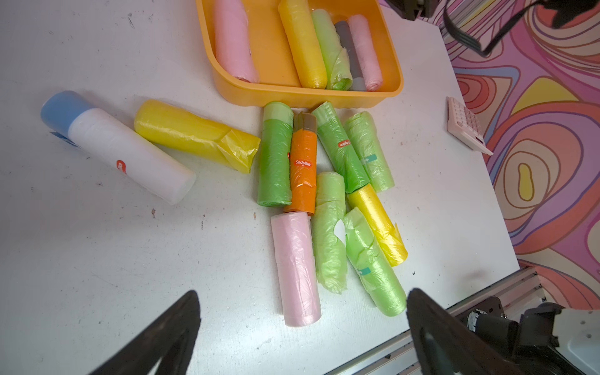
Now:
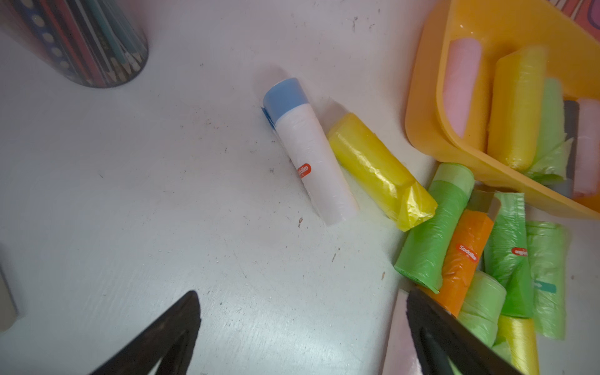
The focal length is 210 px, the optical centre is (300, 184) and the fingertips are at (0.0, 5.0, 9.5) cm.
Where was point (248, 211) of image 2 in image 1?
[90, 230]
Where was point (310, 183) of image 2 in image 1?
[134, 176]
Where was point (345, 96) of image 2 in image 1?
[151, 87]
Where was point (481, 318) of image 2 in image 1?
[328, 203]
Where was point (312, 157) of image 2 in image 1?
[120, 152]
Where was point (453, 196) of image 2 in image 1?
[275, 127]
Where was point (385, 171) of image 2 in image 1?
[199, 133]
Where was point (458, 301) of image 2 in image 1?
[309, 200]
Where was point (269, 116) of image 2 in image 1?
[63, 136]
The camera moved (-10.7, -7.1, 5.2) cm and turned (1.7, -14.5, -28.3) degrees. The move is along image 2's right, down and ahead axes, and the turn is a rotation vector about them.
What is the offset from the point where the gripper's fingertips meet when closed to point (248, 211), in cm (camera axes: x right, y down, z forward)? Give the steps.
In image 1: (90, 230)
Lens distortion: small
Corrected for the turn = (90, 230) rotated by (-1.7, 14.5, 28.3) degrees = (176, 153)
Disparity in x = 176 − 248 = -72 px
Pixels from centre = 176 − 300 = -124 px
Depth = (focal length × move right − pixels from centre × move ahead) / disparity = (210 × (-10.7) − (-124) × 5.2) / (-72) = (-2247 − (-644.8)) / (-72) = -1602.2 / (-72) = 22.3 cm
Right of the camera ≈ -5.5 cm
Down from the camera ≈ 2.7 cm
Offset = (right, down, depth) − fingertips = (-5.5, 2.7, 22.3) − (0.0, 5.0, 9.5) = (-5.5, -2.3, 12.8) cm
Between the fingers? no
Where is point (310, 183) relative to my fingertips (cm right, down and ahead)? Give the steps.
In image 1: (134, 176)
Lens distortion: small
Corrected for the turn = (134, 176) rotated by (-1.7, 14.5, 28.3) degrees = (224, 128)
Disparity in x = 224 − 310 = -86 px
Pixels from centre = 224 − 300 = -76 px
Depth = (focal length × move right − pixels from centre × move ahead) / disparity = (210 × (-10.7) − (-76) × 5.2) / (-86) = (-2247 − (-395.2)) / (-86) = -1851.8 / (-86) = 21.5 cm
Right of the camera = (x − centre x) × depth / focal length = (310 − 300) × 21.5 / 210 = 1.0 cm
Down from the camera = (y − centre y) × depth / focal length = (183 − 184) × 21.5 / 210 = -0.1 cm
Offset = (right, down, depth) − fingertips = (1.0, -0.1, 21.5) − (0.0, 5.0, 9.5) = (1.0, -5.1, 12.0) cm
Between the fingers? no
